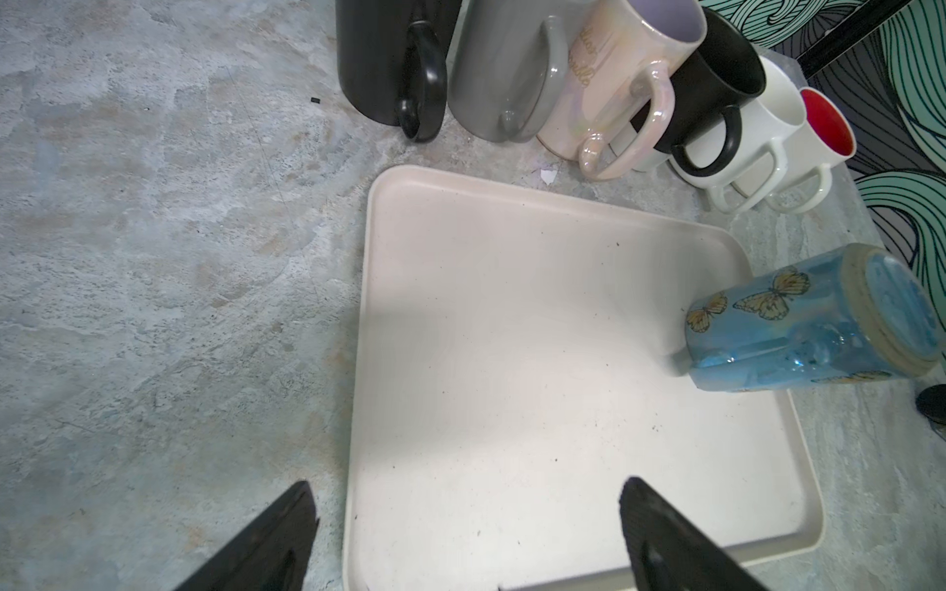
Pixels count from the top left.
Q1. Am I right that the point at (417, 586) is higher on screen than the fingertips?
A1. No.

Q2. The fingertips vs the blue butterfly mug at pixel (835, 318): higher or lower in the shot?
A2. The fingertips are lower in the shot.

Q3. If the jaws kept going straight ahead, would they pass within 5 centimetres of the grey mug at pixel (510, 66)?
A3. No.

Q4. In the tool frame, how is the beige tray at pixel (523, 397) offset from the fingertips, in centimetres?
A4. It's 4.0 centimetres to the right, 7.5 centimetres down and 11.9 centimetres forward in the gripper's frame.

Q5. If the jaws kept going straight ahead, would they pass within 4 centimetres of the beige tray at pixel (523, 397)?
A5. No.

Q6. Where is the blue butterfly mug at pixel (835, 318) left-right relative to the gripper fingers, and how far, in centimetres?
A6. It comes to 23.1 centimetres to the right.

